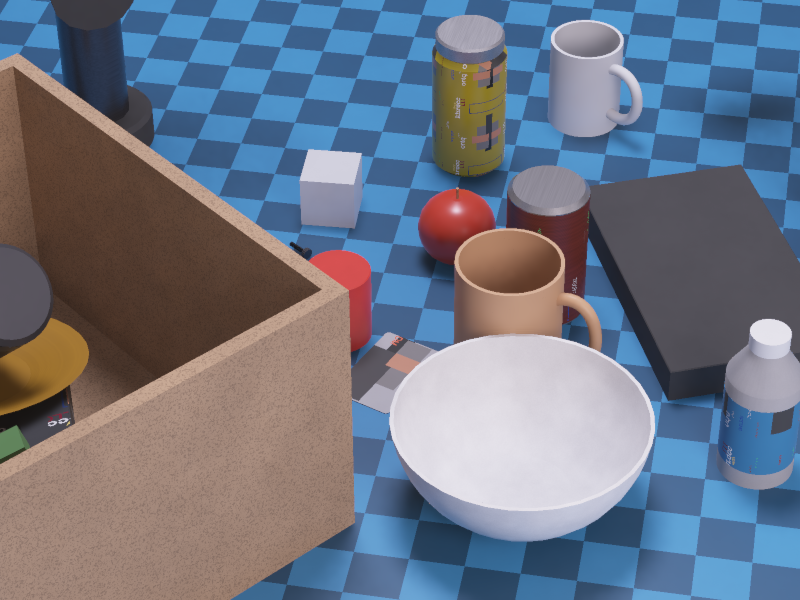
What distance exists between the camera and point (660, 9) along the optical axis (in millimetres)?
2240

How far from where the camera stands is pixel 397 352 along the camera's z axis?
1.83 metres

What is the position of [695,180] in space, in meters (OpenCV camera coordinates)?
(0.255, -0.103, 1.964)

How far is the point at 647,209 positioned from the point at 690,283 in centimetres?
10.5

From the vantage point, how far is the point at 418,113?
2.10m

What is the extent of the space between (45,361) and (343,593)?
277 millimetres

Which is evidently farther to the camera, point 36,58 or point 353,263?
point 36,58

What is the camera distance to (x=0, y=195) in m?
1.82

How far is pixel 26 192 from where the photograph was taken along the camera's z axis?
1.84 m

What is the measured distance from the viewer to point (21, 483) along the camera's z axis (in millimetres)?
1413

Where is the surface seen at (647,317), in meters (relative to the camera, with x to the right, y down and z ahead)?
(0.198, 0.014, 1.819)

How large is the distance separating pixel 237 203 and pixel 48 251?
20.1 centimetres

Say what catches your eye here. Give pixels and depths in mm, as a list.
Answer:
- bowl [521,434]: 1742 mm
- cube [331,188]: 1940 mm

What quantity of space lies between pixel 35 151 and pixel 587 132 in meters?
0.53

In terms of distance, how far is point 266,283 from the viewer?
5.254 feet

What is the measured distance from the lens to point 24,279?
1581 mm

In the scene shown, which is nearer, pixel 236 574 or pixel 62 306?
pixel 236 574

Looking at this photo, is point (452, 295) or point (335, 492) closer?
point (335, 492)
